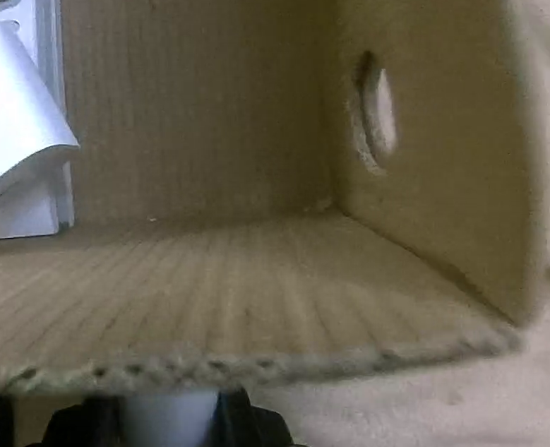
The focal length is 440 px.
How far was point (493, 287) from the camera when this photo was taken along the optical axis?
4.5 centimetres

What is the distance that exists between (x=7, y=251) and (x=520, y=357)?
15.3cm

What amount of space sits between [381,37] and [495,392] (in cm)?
10.6

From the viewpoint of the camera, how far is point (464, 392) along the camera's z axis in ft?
0.380

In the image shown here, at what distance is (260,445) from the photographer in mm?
80

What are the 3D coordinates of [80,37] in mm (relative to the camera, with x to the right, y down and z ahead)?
(-59, -62, 122)

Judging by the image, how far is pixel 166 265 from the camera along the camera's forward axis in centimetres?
7.4

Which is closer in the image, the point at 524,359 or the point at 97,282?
the point at 97,282

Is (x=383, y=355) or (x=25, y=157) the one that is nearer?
(x=383, y=355)

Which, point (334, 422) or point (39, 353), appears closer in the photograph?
point (39, 353)

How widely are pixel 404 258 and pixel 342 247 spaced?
0.047 ft

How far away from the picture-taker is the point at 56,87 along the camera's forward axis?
11.7 centimetres

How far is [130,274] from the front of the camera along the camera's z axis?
6.9 cm

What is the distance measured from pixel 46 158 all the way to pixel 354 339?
0.271 feet

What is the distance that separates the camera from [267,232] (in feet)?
0.327

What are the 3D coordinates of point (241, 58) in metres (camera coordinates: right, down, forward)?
(-0.008, -0.050, 0.125)

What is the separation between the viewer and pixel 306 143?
125 millimetres

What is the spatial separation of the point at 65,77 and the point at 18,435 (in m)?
0.119

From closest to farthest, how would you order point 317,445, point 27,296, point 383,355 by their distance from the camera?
point 383,355 → point 27,296 → point 317,445

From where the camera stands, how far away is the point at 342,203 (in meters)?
0.120

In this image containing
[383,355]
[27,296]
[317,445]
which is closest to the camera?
[383,355]

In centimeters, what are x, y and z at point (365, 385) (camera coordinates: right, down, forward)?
(2.7, 4.4, 11.6)

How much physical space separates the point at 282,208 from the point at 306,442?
67 millimetres
